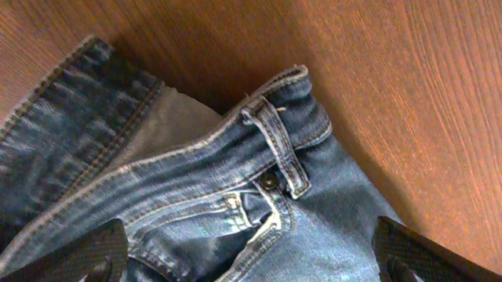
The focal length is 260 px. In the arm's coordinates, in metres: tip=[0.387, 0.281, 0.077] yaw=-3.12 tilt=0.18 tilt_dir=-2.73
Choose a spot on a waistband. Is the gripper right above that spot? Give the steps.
Waistband: pixel (234, 128)
Going straight down, the gripper lands at: (237, 177)
Offset right in the image ≈ -0.001 m
Offset up in the image ≈ 0.026 m
Image right, in the arm's axes = (cos(yaw), sin(yaw)) = (cos(-3.12), sin(-3.12)) = (-1.000, -0.022)
Image up, in the arm's axes = (-sin(yaw), cos(yaw)) = (0.022, -1.000)
Move = offset right × image right + offset up × image up = -0.001 × (-1.000, -0.022) + 0.026 × (0.022, -1.000) = (0.002, -0.026) m
Goal = tip + move = (0.387, 0.281) + (0.002, -0.026) = (0.389, 0.255) m
Distance to move = √(0.002² + (-0.026)²) = 0.026 m
Lined up (within 0.02 m)? 0.026 ≥ 0.02, so no
